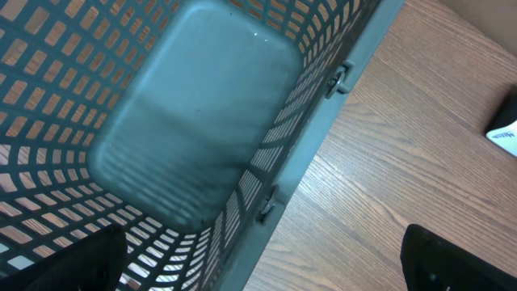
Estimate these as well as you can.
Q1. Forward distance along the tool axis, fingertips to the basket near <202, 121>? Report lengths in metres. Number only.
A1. 0.340

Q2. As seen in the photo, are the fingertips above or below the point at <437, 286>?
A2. above

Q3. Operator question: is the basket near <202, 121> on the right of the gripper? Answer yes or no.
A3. no

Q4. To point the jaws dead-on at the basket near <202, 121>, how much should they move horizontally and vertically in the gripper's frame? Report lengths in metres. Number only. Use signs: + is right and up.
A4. [-0.096, -0.083]

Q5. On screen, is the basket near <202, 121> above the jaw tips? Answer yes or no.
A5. yes

